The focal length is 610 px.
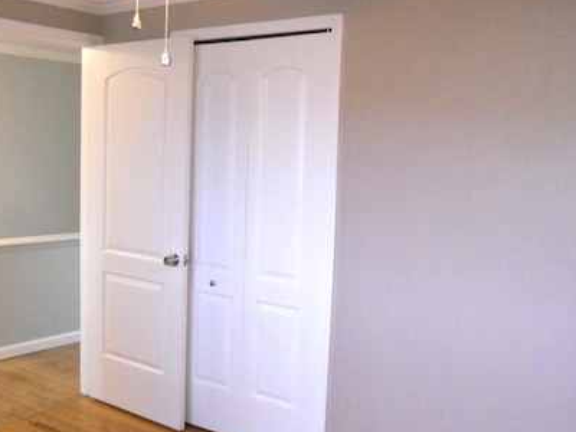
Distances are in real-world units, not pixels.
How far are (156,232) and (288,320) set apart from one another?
2.94 feet

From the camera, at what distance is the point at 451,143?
267 centimetres

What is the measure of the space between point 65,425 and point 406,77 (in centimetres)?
259

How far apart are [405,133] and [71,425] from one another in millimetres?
2405

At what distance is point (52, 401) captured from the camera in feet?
11.9

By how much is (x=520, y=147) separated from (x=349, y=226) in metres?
0.79

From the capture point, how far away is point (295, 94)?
119 inches

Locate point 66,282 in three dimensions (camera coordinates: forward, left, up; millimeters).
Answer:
(4722, 1770, -536)

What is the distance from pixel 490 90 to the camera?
8.49ft

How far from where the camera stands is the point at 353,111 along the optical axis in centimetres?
287

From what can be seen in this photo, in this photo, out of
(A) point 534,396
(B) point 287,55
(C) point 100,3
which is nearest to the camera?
(A) point 534,396

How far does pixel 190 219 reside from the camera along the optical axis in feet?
11.0

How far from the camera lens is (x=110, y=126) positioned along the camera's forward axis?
349 cm

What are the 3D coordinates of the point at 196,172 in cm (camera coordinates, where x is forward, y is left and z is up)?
(333, 50, 24)

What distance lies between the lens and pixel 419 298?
2752 mm

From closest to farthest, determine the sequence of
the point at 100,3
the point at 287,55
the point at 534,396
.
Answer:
the point at 534,396
the point at 287,55
the point at 100,3

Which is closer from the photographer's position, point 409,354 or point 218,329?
point 409,354

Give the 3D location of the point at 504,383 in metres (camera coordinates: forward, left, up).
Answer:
(2.60, -0.88, -0.69)

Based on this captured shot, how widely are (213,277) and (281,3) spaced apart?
145 cm

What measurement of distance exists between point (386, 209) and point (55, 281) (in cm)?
297

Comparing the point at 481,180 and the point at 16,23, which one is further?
the point at 16,23

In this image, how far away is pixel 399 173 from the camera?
2775mm

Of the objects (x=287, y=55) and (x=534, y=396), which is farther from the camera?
(x=287, y=55)
